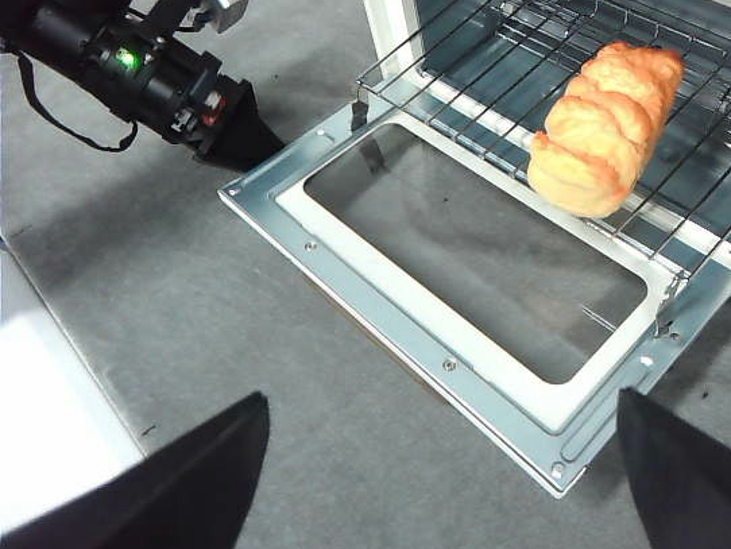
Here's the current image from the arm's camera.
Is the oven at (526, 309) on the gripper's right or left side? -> Horizontally, the oven at (526, 309) is offset from the gripper to the right.
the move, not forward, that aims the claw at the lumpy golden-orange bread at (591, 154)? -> Aligning the claw with the lumpy golden-orange bread at (591, 154) in the gripper's frame takes 72 mm right and 15 mm up.
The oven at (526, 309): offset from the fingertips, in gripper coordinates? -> The hand-frame displacement from the fingertips to the oven at (526, 309) is 54 mm right, 96 mm down and 249 mm forward.
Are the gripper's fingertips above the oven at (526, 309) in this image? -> No.
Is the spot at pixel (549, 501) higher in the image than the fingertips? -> No.
